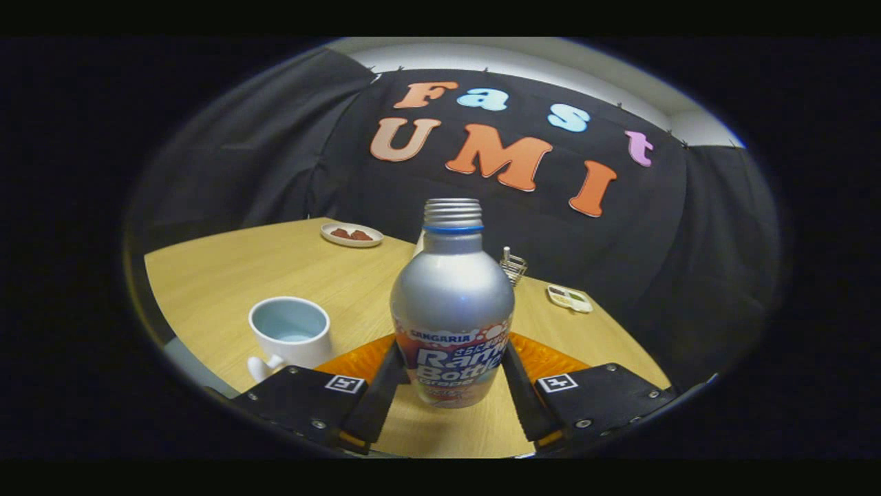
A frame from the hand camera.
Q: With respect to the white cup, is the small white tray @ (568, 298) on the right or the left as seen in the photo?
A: right
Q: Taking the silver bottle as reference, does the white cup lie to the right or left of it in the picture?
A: left
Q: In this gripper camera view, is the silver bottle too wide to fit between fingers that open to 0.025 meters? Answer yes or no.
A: yes
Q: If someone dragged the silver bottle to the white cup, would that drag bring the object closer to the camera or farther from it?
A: farther
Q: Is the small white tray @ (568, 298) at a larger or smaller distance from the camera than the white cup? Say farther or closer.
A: farther
